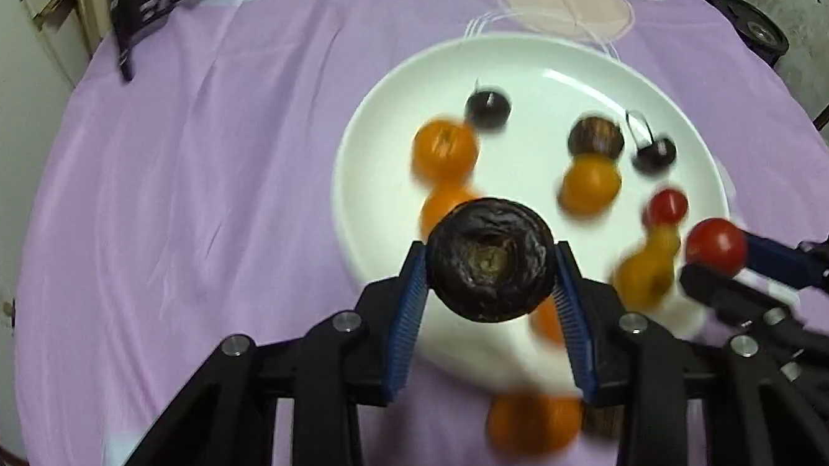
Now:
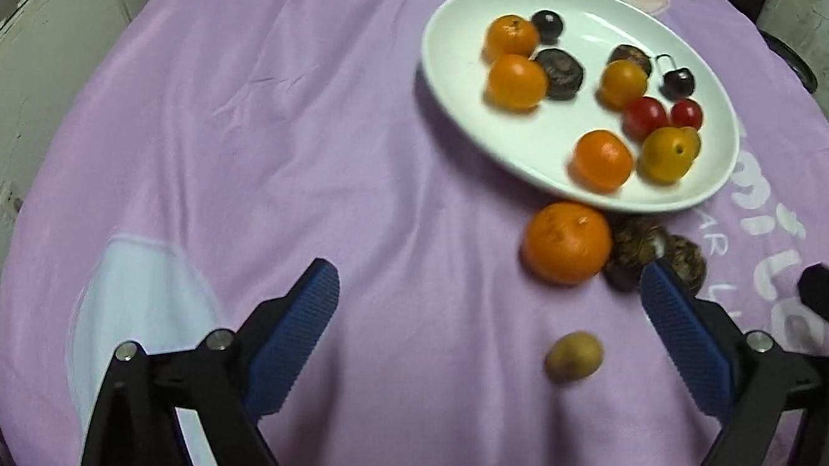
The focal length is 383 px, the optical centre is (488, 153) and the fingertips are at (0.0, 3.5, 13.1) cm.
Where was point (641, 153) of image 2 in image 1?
[615, 281]
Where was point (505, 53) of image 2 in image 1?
[440, 177]
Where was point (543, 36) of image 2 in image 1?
[486, 125]
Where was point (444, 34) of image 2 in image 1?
[362, 156]
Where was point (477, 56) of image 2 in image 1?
[407, 171]
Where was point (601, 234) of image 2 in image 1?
[571, 414]
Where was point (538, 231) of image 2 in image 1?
[501, 421]
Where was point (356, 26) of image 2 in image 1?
[265, 141]
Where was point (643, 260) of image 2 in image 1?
[616, 432]
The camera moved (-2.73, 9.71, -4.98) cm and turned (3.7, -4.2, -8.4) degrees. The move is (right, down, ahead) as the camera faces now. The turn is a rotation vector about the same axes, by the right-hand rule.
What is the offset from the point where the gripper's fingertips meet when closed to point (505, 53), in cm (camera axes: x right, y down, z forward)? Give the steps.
Same point in image 1: (440, 177)
Lens distortion: small
Without the rotation = (440, 177) rotated by (-3.7, 4.2, 8.4) degrees = (463, 196)
Disparity in y = 196 - 53 = 143 px
Pixels from centre = 196 - 153 = 43 px
Depth = (focal length * move down - pixels from centre * move ahead) / disparity = (383 * 9.71 - 43 * (-4.98)) / 143 = (3718.93 - (-214.14)) / 143 = 3933.07 / 143 = 27.5 cm
Right of the camera ~ 1.3 cm
Down from the camera ~ -7.4 cm
From the fingertips = (right, down, depth) - fingertips = (1.3, -7.4, 27.5) - (0.0, 3.5, 13.1) = (1.3, -10.9, 14.4) cm
Would the fingertips close on that exact spot? no
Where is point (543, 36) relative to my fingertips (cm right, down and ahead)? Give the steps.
Same point in image 1: (486, 125)
Lens distortion: small
Without the rotation = (486, 125) rotated by (-3.7, 4.2, 8.4) degrees = (516, 152)
Disparity in y = 152 - 36 = 116 px
Pixels from centre = 152 - 153 = -1 px
Depth = (focal length * move down - pixels from centre * move ahead) / disparity = (383 * 9.71 - (-1) * (-4.98)) / 116 = (3718.93 - 4.98) / 116 = 3713.95 / 116 = 32.0 cm
Right of the camera ~ 4.8 cm
Down from the camera ~ -10.2 cm
From the fingertips = (right, down, depth) - fingertips = (4.8, -10.2, 32.0) - (0.0, 3.5, 13.1) = (4.8, -13.7, 18.9) cm
Would the fingertips close on that exact spot? no
